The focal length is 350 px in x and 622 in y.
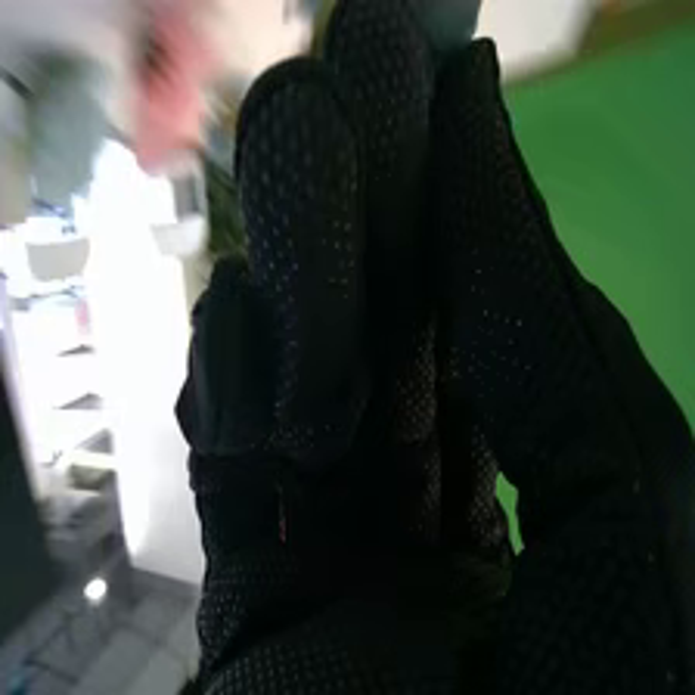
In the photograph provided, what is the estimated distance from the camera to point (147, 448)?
306.3 cm

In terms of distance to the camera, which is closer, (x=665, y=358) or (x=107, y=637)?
(x=665, y=358)

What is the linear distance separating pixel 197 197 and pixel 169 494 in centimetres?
148.5

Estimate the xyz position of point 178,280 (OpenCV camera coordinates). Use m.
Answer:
(-1.368, -0.286, 2.770)

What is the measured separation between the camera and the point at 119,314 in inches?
116.43

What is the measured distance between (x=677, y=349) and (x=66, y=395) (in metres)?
5.150

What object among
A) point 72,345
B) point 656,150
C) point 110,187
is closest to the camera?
point 656,150

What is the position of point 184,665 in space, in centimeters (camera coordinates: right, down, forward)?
(-130.2, 141.5, 272.3)

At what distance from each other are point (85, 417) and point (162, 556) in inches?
67.08

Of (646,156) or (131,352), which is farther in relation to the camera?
(131,352)

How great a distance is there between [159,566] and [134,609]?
1.454 feet

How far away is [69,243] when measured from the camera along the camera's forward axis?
2266mm

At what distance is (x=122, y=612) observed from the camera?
3.348m

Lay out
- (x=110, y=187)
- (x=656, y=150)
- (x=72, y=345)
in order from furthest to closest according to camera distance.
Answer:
1. (x=72, y=345)
2. (x=110, y=187)
3. (x=656, y=150)

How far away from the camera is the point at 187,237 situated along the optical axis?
2.659m

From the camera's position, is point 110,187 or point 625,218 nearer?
point 625,218

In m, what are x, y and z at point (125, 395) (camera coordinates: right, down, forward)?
(-1.977, 0.251, 3.056)

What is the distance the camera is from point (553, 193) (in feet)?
3.255

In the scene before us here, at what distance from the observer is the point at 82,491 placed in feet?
13.881

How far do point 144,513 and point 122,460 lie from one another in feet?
1.102

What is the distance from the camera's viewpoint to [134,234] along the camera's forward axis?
2.811 m

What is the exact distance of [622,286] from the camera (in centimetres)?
97.5

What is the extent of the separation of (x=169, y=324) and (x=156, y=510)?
1001 mm
